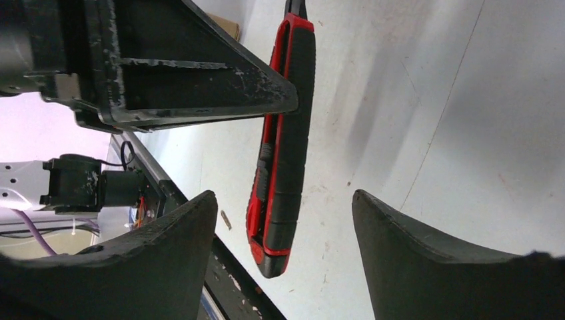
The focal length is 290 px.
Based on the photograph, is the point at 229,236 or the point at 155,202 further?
the point at 155,202

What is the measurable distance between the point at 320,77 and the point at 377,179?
9.8 centimetres

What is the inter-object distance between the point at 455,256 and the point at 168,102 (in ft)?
0.38

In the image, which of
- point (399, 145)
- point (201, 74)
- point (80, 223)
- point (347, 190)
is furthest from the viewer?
point (80, 223)

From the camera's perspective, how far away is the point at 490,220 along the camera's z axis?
0.479ft

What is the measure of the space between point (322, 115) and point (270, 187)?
101 mm

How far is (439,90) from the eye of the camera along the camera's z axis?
0.553 feet

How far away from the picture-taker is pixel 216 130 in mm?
353

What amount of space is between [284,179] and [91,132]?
0.75 m

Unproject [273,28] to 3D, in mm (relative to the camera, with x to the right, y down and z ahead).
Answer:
(-12, -133, 288)

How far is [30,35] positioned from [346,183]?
18.5cm

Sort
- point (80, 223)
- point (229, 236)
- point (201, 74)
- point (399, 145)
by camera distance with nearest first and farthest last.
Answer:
point (201, 74), point (399, 145), point (229, 236), point (80, 223)

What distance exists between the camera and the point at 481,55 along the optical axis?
0.15 metres

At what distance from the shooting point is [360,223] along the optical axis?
0.13 meters

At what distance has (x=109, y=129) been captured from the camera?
0.13m

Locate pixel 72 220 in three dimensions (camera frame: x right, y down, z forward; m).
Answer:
(-0.528, 0.149, 0.704)

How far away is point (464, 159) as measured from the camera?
0.16 m

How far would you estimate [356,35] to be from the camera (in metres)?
0.21

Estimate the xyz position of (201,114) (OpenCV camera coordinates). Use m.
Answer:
(-0.037, -0.020, 0.127)

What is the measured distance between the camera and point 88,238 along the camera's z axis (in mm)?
752

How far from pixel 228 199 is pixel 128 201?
0.844ft

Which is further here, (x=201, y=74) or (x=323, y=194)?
(x=323, y=194)

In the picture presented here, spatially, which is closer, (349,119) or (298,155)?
(298,155)
